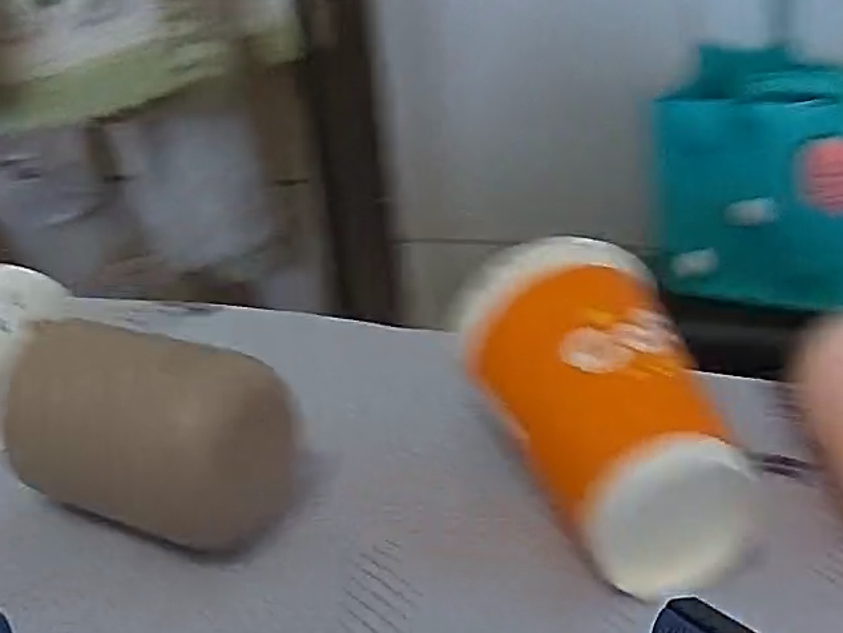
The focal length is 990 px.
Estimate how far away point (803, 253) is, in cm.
80.1
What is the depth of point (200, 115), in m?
1.17
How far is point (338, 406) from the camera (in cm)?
46.1
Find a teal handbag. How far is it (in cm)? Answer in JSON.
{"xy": [807, 182], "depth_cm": 75.4}
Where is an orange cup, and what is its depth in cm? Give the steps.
Pixel: (579, 357)
Endpoints: (528, 460), (696, 371)
Span in the image = √((696 − 528)² + (460 − 371)²) = 190 px
Actual span ≈ 6.8 cm
Distance from the camera = focal length × actual span ÷ span in the image = 990 × 6.8 ÷ 190 = 35.4 cm
